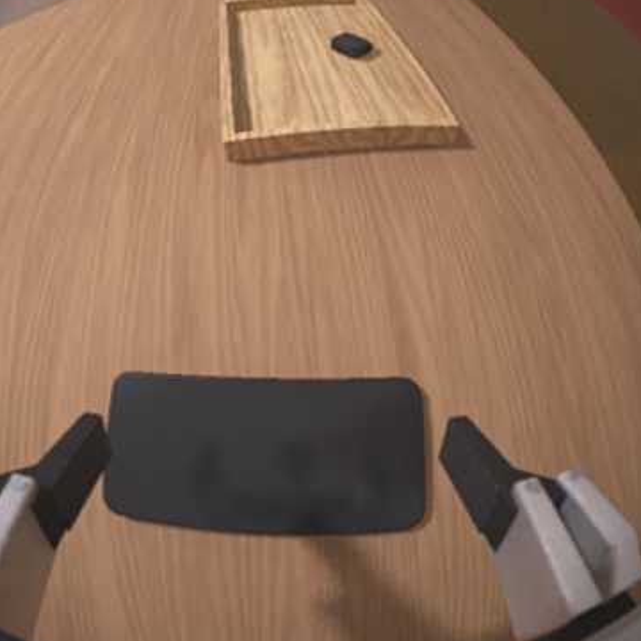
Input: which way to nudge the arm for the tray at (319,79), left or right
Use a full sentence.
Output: Relative to the gripper, the tray is on the right.
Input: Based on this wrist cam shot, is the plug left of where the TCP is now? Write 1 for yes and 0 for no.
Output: 0
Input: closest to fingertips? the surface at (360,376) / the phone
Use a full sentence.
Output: Among the surface at (360,376) and the phone, the end effector's fingertips are closer to the phone.
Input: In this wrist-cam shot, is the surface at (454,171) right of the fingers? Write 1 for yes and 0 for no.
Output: 1
